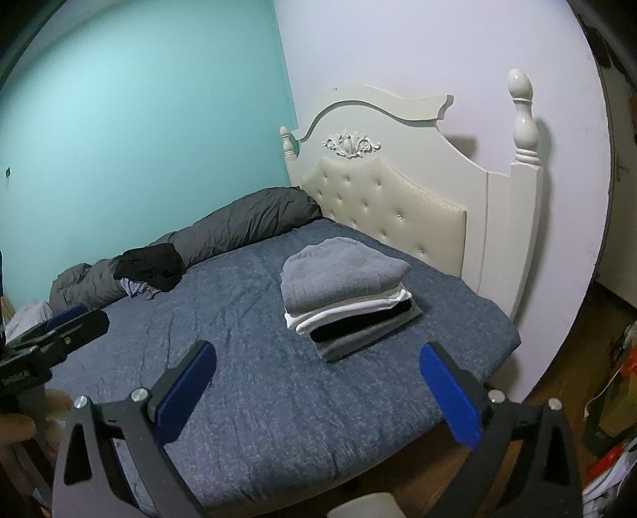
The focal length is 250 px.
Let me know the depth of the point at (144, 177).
Maybe 1128 mm.
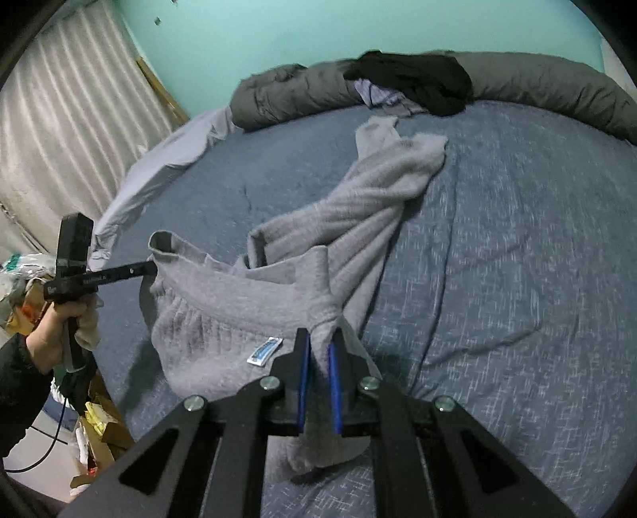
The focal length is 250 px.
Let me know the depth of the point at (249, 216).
Maybe 458 mm.
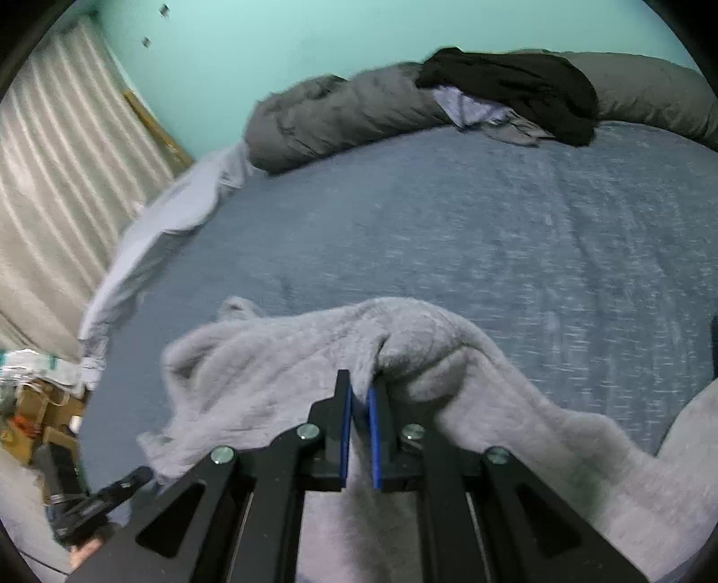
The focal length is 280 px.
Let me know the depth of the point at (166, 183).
Maybe 1194 mm.
